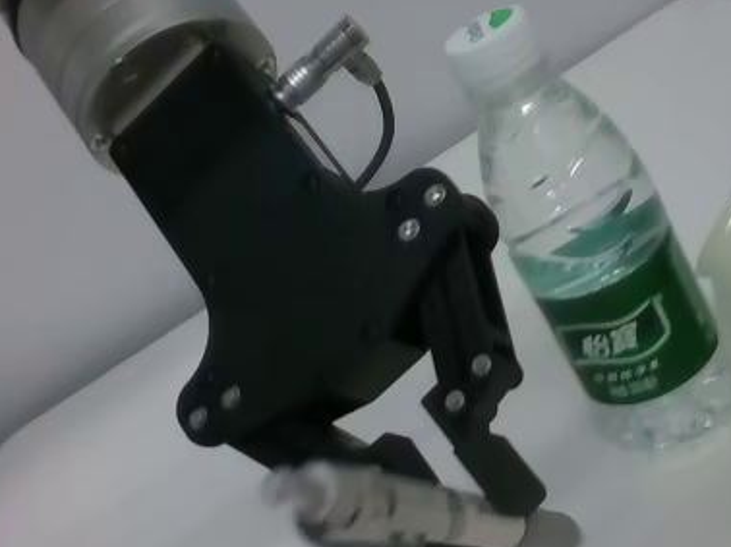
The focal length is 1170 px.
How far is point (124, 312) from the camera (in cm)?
80.7
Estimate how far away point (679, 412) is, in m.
0.446
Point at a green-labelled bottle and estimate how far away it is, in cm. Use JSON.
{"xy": [598, 273], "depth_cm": 41.4}
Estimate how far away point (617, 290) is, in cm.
41.7
